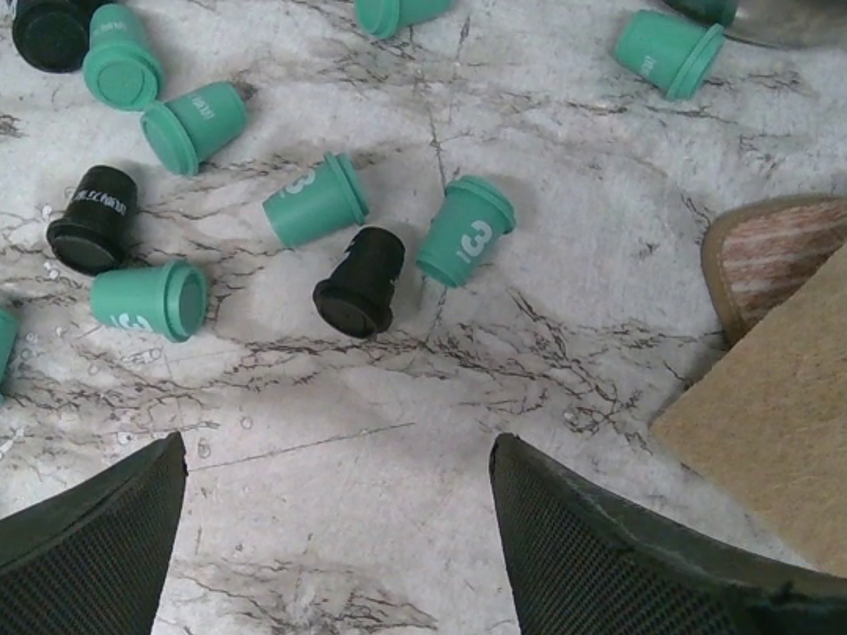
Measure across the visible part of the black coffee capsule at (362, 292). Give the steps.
Actual size ≈ 4.8 cm
Endpoints: (335, 329), (401, 243)
Size in the image = √((401 - 335)² + (329 - 243)²) = 108 px
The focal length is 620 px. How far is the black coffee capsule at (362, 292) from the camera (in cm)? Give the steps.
Distance from the camera = focal length · actual size / size in the image = 620 · 4.8 / 108 = 27.6 cm
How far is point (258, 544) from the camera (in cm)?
26.8
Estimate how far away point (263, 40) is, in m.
0.32
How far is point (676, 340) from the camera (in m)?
0.29
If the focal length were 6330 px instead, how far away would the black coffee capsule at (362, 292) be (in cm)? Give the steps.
Distance from the camera = focal length · actual size / size in the image = 6330 · 4.8 / 108 = 281.3 cm
